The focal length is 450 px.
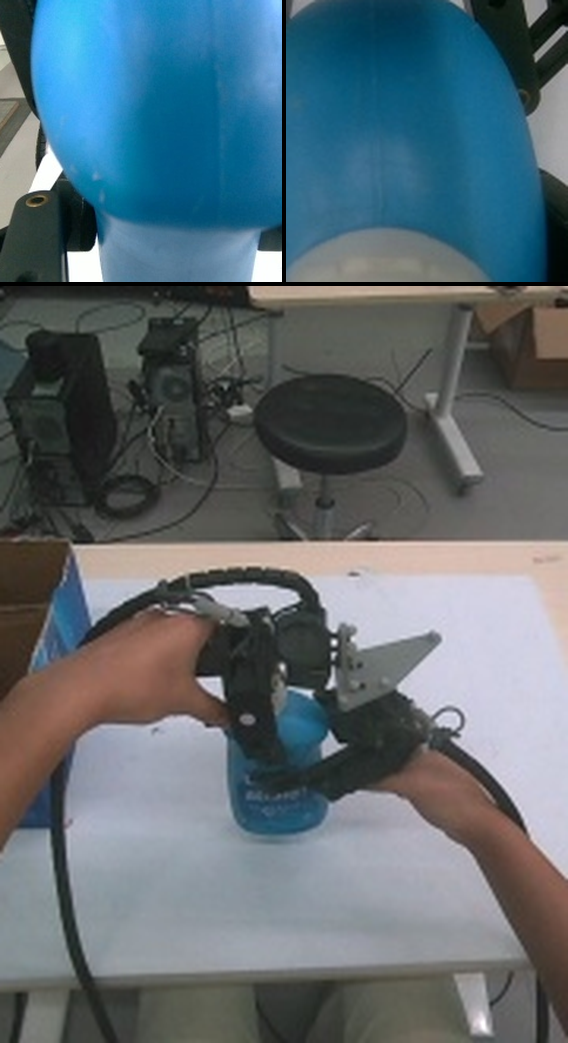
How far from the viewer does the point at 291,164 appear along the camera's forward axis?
0.236 feet

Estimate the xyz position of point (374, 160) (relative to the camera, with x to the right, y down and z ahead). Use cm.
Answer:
(-0.8, 0.3, 7.1)

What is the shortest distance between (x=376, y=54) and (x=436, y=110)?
0.015m

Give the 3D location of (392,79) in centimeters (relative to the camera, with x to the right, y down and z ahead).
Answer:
(-0.6, -1.0, 7.8)

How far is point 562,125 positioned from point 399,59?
0.709 ft

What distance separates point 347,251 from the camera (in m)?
0.064

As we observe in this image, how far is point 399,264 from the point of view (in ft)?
0.203

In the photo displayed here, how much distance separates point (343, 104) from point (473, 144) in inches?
0.88

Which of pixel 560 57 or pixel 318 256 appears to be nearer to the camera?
pixel 318 256

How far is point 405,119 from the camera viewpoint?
7.5cm

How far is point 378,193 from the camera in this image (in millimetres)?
69

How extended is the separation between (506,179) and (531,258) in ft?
0.047

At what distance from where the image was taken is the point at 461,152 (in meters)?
0.075

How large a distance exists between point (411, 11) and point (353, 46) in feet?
0.045

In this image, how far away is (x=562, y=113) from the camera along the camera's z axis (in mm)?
280

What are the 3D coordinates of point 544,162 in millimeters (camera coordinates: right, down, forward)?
(65, 13, 282)

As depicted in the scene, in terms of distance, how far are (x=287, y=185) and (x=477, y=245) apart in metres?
0.032

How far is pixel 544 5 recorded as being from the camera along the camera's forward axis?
0.271 meters

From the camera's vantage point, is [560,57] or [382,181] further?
[560,57]

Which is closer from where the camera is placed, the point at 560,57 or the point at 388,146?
the point at 388,146

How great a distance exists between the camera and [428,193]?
0.071 meters
